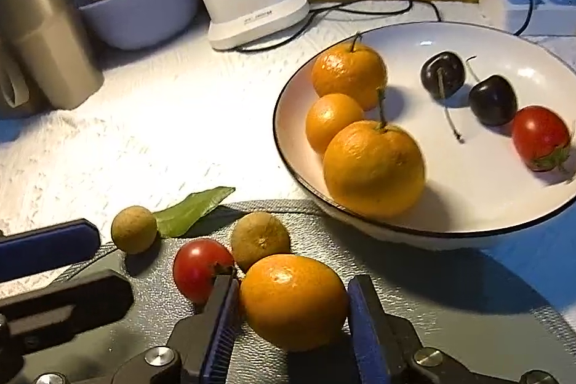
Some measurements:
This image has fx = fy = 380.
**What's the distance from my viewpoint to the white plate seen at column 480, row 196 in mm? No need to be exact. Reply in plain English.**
I'd estimate 161 mm.

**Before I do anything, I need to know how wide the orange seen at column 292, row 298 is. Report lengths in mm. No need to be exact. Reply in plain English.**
Best guess: 34 mm.

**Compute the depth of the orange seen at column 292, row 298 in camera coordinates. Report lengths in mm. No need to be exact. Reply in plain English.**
It's about 109 mm away.

